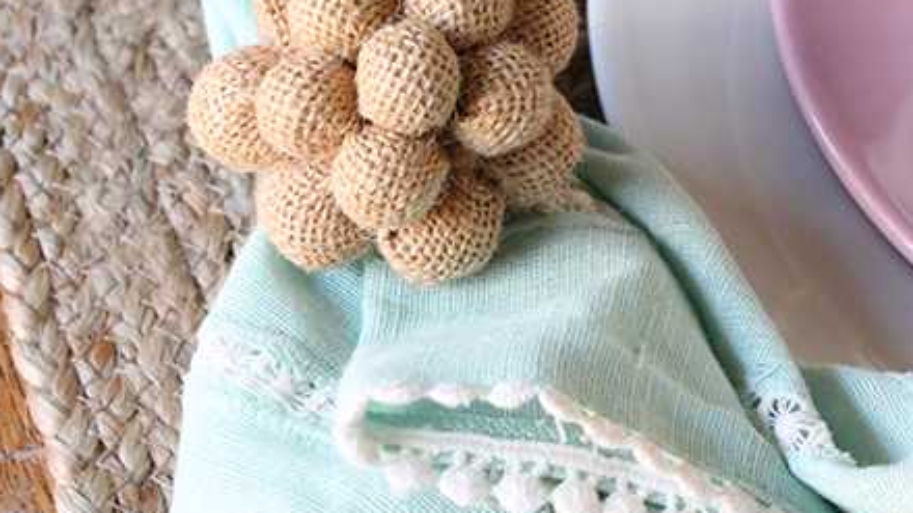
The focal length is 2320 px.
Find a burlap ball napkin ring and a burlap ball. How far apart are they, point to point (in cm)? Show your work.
Burlap ball napkin ring: at (397, 98), depth ≈ 39.9 cm
Burlap ball: at (449, 233), depth ≈ 41.3 cm
Gap in the image plane ≈ 2.5 cm
Depth gap = 41.3 - 39.9 = 1.4 cm
Straight-line distance = √(gap in the image plane² + depth gap²) = √(2.5² + 1.4²) = 2.9 cm
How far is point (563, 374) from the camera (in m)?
0.40
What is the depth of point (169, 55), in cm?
52.6
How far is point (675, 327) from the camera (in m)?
0.42
